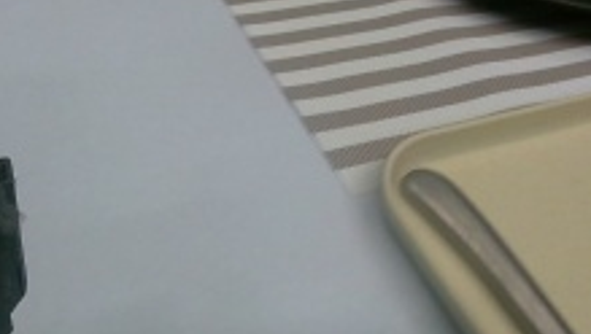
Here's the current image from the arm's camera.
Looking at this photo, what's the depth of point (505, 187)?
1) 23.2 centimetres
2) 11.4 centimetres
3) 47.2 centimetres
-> 1) 23.2 centimetres
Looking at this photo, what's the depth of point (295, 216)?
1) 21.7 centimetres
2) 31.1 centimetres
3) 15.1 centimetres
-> 1) 21.7 centimetres
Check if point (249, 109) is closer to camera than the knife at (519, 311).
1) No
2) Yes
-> 1) No
